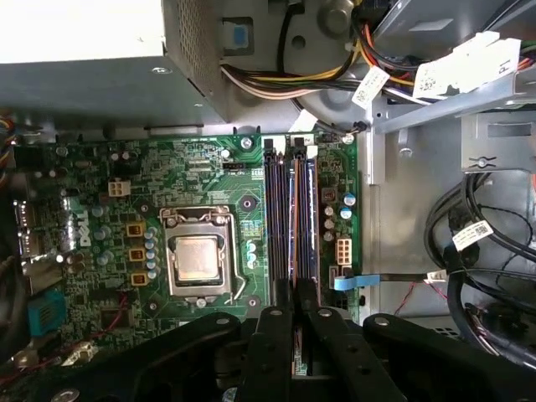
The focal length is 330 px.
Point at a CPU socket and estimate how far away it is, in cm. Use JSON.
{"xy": [199, 232], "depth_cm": 23.9}
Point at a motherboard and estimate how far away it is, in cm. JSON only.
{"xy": [147, 236], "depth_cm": 23.6}
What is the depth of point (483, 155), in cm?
19.5
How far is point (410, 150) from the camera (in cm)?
25.4
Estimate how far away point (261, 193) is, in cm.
24.0
